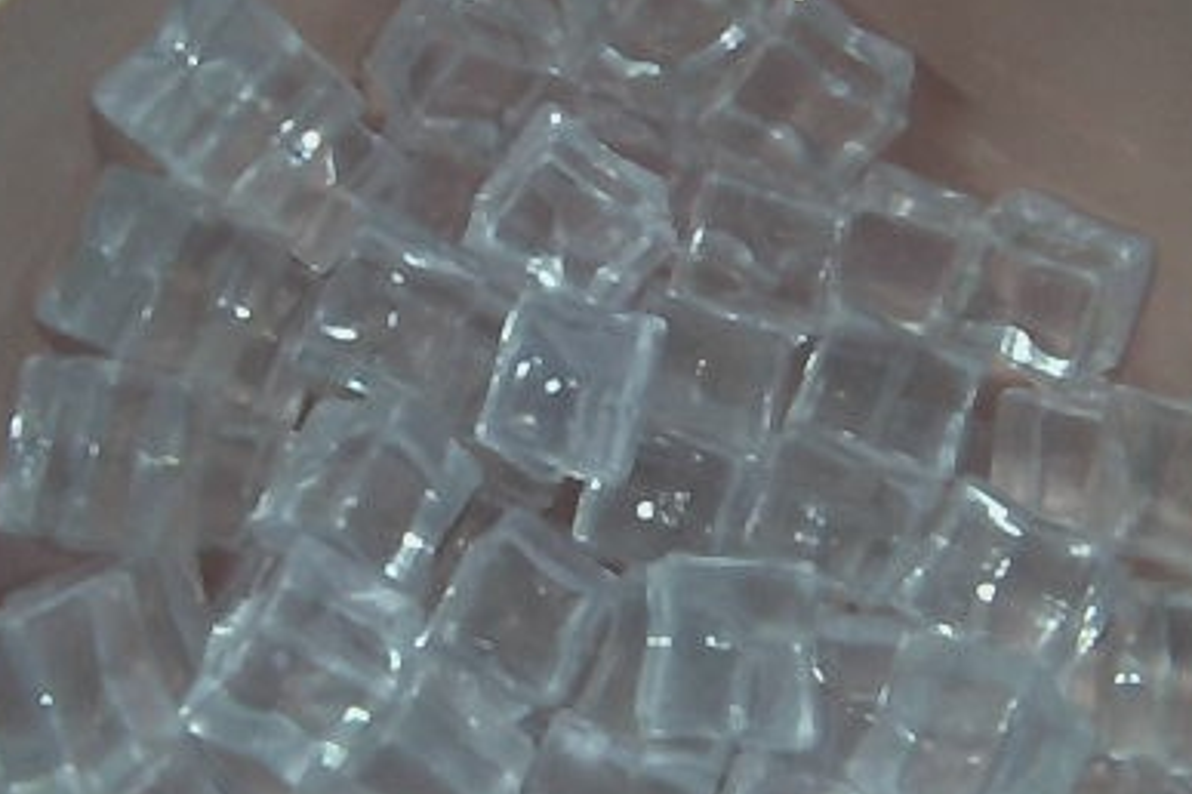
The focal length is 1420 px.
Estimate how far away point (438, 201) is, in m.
0.209
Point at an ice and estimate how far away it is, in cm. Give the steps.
Pixel: (571, 367)
Opposite edges: (545, 474), (590, 304)
Span in the image = sqrt((590 - 545)**2 + (474 - 304)**2) = 176 px
Physical span ~ 2.5 cm
Distance from the camera = focal length * physical span / span in the image = 1420 * 2.5 / 176 = 20.2 cm
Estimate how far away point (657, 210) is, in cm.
21.2
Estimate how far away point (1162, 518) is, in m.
0.202
